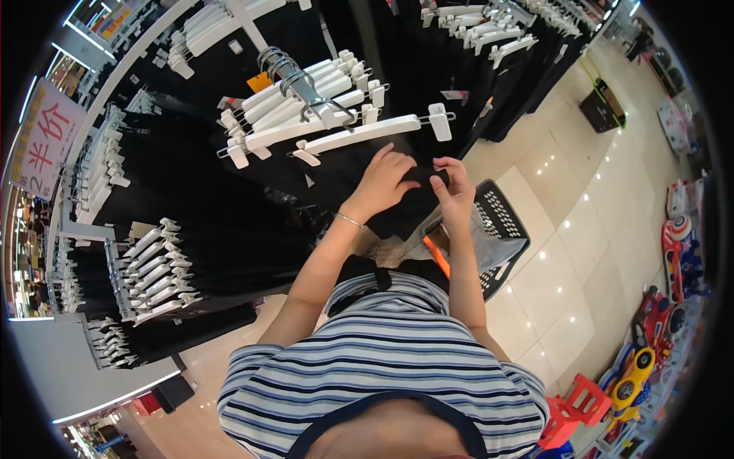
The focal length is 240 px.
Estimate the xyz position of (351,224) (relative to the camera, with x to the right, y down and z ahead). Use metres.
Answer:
(-0.016, -0.008, 0.381)

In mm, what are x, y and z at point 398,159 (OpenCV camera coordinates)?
(61, -117, 379)

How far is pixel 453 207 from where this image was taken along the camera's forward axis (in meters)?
0.344

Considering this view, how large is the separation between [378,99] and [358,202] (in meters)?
0.208

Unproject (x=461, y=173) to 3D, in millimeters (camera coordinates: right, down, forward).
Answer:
(161, -90, 349)

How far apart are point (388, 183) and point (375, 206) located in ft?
0.141

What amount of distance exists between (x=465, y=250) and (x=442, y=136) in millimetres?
188

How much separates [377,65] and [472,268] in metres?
0.933

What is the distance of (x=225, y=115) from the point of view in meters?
0.373

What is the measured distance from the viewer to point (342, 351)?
0.753 ft

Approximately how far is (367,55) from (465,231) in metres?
0.930

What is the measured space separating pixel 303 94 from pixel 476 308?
0.442 meters

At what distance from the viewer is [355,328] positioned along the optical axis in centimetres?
26.3

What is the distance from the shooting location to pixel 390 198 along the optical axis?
0.384m

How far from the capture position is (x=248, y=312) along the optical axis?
137.2 cm

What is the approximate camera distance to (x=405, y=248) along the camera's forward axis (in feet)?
4.895

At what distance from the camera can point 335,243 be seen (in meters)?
0.382

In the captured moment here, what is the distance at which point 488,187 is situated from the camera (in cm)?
101.4
